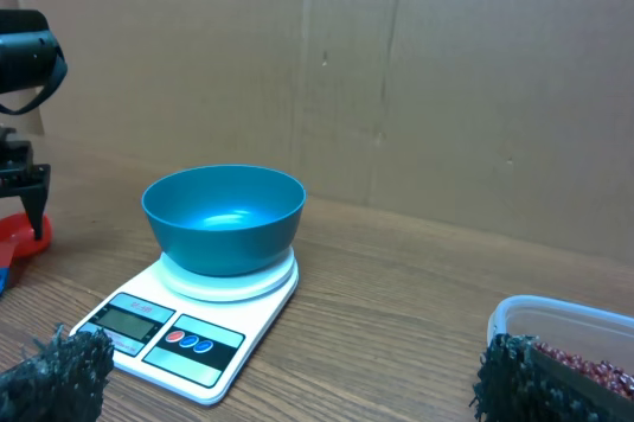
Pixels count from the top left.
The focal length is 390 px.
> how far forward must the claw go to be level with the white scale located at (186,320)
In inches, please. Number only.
7.8
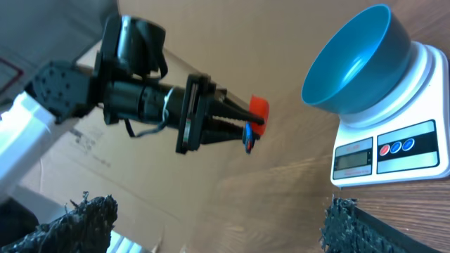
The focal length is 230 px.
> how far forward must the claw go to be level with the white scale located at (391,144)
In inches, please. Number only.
6.9
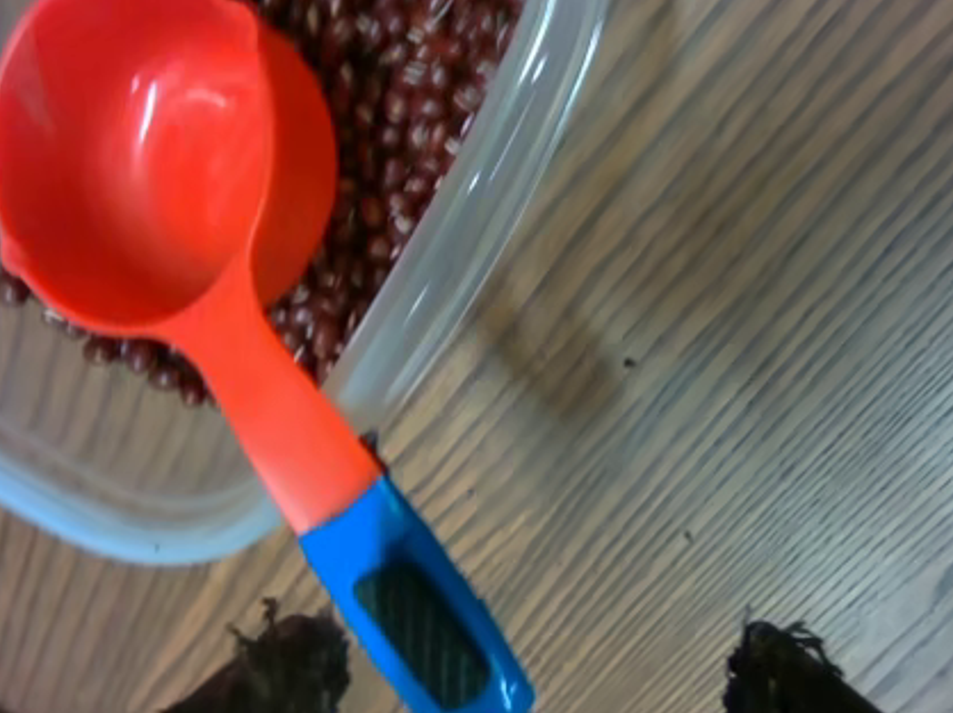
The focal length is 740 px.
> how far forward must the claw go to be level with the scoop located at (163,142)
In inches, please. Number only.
3.3
